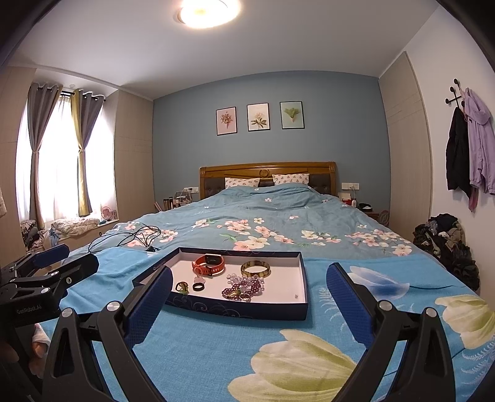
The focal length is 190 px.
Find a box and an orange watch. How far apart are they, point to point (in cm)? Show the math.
Box: at (284, 297), depth: about 28.8 cm
Orange watch: at (207, 268), depth: about 36.8 cm
Offset in the image plane: about 14.5 cm
Depth offset = 36.8 - 28.8 = 8.0 cm
Straight-line distance = sqrt(offset in the image plane^2 + depth offset^2) = sqrt(14.5^2 + 8.0^2) = 16.6 cm
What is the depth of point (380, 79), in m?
1.667
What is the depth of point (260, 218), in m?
1.116
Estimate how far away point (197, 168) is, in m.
2.627
